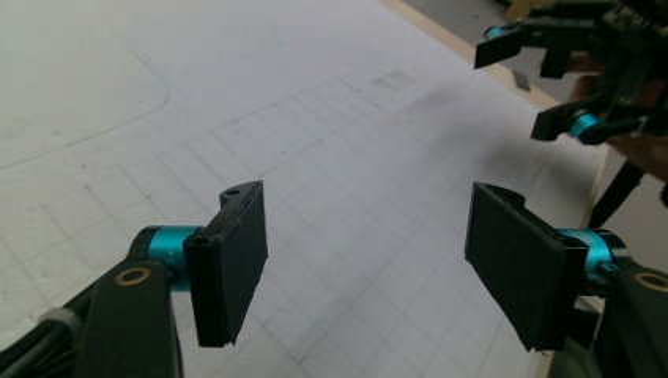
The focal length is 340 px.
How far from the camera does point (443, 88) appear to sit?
1.201 ft

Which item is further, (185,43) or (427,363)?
(185,43)

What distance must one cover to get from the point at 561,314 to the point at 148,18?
34.6 cm

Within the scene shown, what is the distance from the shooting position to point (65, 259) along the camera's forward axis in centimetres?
15.6

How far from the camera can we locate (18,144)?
0.18 m

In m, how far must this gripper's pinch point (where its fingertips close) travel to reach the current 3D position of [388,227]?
0.12

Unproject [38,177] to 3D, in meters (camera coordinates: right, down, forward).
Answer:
(-0.154, -0.006, 0.176)

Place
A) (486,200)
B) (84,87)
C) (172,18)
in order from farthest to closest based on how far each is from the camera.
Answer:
(172,18) > (84,87) > (486,200)

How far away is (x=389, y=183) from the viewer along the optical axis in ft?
0.83

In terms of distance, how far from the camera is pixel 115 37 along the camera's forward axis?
0.26 meters

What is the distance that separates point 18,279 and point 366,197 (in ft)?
0.61

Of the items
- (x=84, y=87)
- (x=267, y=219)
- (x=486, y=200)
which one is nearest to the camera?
(x=486, y=200)

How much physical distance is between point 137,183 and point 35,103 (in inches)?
3.37

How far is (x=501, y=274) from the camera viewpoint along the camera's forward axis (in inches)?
3.26

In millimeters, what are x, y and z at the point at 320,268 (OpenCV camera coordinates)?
(-8, 45, 192)

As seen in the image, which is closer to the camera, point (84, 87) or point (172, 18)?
point (84, 87)

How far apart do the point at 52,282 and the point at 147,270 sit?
0.398 feet

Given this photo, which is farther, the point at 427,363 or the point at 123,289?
the point at 427,363

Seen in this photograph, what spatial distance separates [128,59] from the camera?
251 mm

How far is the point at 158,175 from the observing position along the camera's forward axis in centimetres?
19.8

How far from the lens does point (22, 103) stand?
0.661ft

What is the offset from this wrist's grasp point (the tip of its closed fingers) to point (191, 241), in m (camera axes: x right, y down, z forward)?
(-0.039, 0.004, -0.043)

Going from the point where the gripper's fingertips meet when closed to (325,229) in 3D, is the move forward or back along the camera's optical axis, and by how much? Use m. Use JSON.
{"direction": "forward", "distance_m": 0.096}

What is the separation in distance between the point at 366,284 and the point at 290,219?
0.06 metres

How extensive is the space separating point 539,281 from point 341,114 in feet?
0.77

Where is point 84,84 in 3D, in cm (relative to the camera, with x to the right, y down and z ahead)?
(-16.5, -6.9, 22.4)

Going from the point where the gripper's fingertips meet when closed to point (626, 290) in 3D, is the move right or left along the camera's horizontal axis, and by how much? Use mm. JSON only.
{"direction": "right", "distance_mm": 43}
